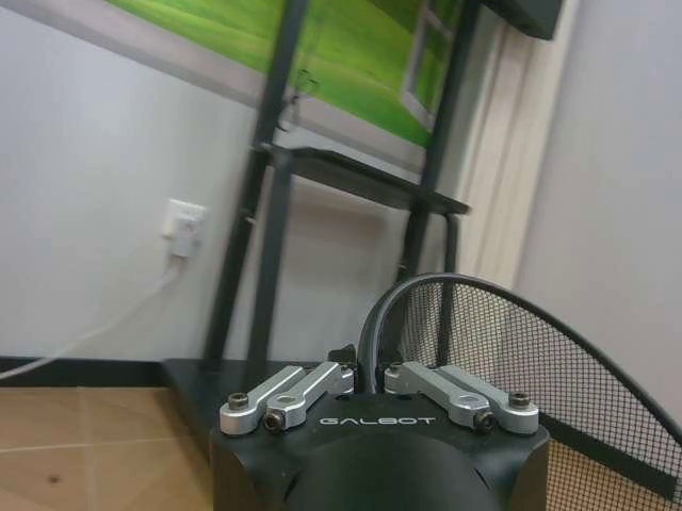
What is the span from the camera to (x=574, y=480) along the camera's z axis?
1.014m

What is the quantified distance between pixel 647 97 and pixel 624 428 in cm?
94.5

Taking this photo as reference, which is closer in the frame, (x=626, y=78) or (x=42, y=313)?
(x=42, y=313)

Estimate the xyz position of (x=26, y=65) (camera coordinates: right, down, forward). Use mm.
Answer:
(-566, -353, 749)

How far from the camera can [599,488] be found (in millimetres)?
1005

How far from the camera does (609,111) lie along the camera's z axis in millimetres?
1287

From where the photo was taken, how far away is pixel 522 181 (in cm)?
136.0

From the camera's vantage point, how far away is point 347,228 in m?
1.195

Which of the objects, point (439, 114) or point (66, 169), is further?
point (439, 114)

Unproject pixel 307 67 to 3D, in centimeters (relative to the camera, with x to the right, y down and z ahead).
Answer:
(-8.5, -48.6, 104.5)

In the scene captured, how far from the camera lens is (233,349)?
1.058 meters

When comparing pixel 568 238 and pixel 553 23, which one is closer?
pixel 553 23

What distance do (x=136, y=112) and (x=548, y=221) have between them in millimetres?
1238

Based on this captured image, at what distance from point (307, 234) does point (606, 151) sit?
95.5cm

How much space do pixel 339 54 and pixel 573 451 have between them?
1.289 m

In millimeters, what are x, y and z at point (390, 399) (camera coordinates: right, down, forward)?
(20, 56, 169)

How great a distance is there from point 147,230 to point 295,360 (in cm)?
52.0

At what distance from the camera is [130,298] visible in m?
0.907

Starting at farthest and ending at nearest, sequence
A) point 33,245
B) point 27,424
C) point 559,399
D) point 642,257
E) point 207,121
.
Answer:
point 559,399 > point 642,257 > point 207,121 > point 33,245 > point 27,424

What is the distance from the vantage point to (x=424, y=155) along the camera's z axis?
1197 mm

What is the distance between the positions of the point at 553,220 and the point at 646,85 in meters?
0.456

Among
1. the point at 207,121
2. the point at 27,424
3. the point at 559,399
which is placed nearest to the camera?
the point at 27,424

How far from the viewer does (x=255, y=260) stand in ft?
3.440
